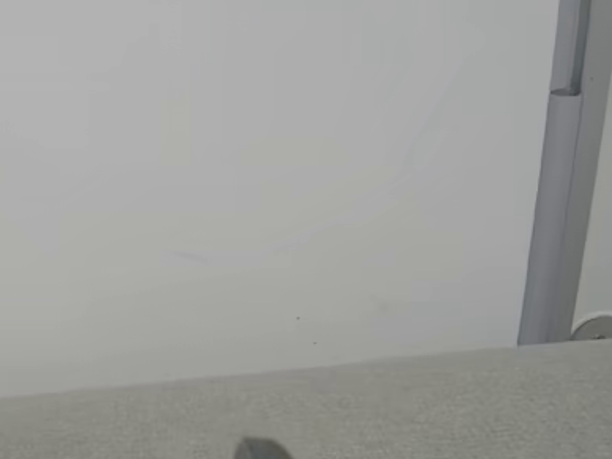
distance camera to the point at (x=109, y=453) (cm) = 37
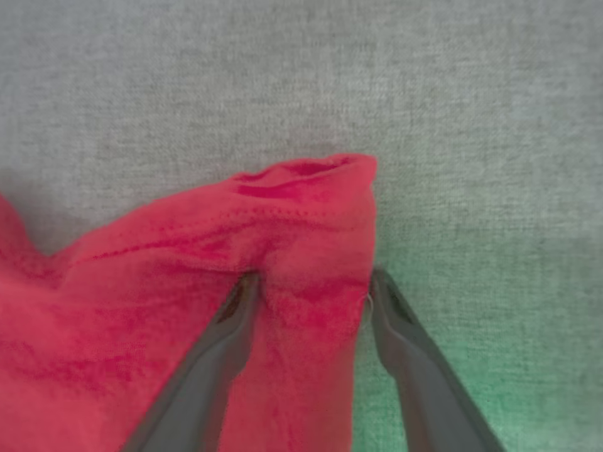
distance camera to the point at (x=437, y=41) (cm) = 9
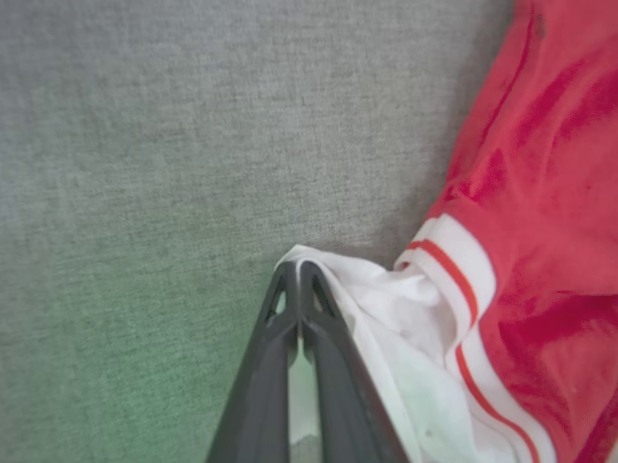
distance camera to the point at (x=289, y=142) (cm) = 11
